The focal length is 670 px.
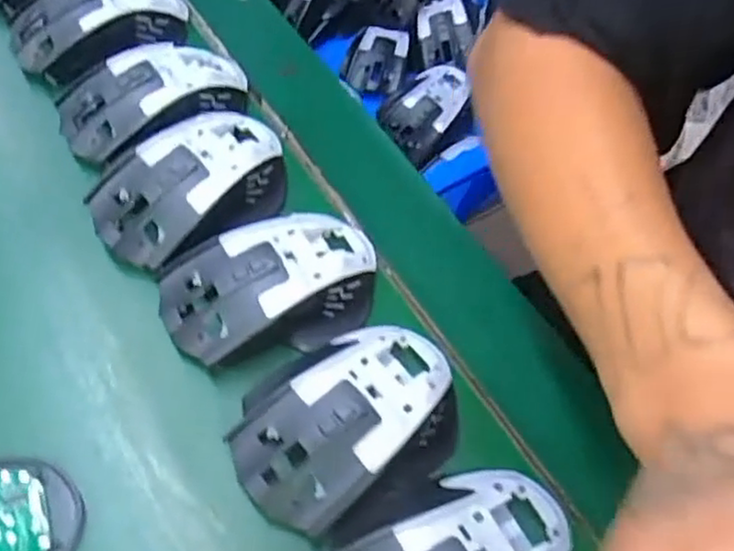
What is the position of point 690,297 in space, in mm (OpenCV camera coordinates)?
(109, 8, 249)

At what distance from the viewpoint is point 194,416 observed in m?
0.32

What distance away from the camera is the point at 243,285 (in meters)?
0.32

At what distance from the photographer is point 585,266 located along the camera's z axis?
27.9 centimetres

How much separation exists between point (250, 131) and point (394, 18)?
438 mm

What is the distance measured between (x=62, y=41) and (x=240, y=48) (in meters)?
0.11

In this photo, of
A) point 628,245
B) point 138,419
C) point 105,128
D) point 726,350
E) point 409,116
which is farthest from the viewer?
point 409,116

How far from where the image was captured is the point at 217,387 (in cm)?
32.3

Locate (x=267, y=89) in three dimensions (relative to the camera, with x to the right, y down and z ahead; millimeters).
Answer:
(-65, -119, 428)

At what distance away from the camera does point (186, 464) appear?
304 millimetres

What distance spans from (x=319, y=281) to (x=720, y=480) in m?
0.18

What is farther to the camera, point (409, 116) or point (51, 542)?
point (409, 116)

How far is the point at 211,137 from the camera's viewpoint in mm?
357

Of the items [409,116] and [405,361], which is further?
[409,116]

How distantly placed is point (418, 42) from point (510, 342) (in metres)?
0.50

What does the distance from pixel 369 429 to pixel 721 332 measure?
133 millimetres

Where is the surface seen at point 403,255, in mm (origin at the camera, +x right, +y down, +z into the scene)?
(18, -11, 378)

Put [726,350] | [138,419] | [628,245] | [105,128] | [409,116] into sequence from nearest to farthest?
[726,350] → [628,245] → [138,419] → [105,128] → [409,116]

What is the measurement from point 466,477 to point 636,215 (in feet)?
0.42

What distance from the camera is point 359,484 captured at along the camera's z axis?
28.1cm

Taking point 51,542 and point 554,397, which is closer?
point 51,542

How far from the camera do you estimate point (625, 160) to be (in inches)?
11.33

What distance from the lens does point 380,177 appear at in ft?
1.30
